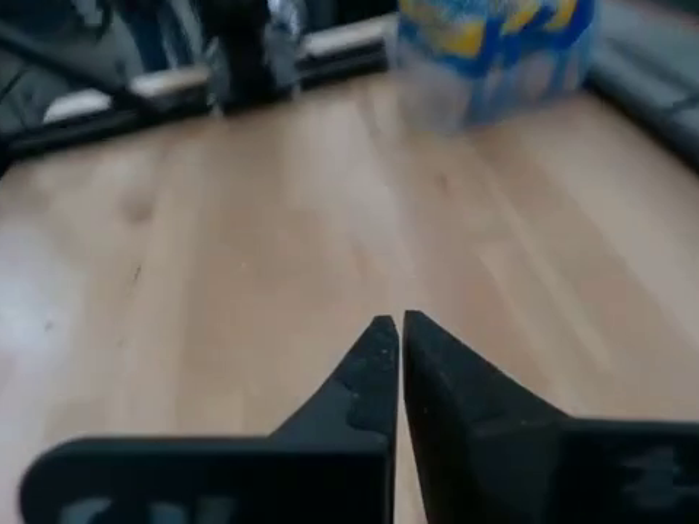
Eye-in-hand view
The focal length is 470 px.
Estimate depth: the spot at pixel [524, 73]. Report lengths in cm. ~46.6 centimetres
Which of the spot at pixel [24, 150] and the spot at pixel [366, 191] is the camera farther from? The spot at pixel [24, 150]
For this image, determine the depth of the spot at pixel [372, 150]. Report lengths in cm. ~49.6 centimetres
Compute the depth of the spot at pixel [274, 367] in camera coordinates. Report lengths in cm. ~32.4 centimetres
